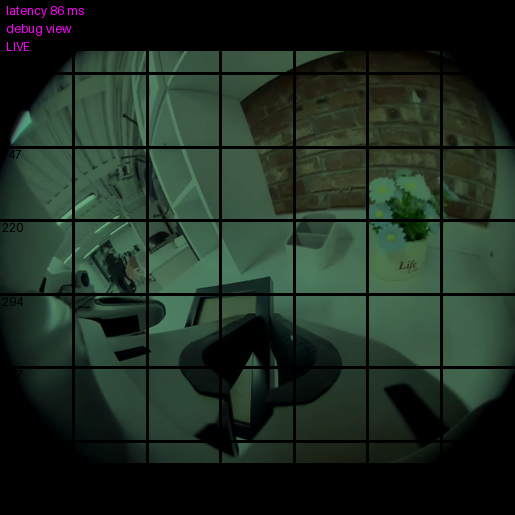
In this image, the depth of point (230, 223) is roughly 28.1 centimeters.
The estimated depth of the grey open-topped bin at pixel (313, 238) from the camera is 26.6 centimeters.
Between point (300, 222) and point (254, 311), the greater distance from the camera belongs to point (300, 222).
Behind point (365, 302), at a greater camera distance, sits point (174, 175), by 20.1 centimeters.
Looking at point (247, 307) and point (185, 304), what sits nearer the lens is point (247, 307).
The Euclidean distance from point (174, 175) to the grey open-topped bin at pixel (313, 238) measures 53.2 centimeters.
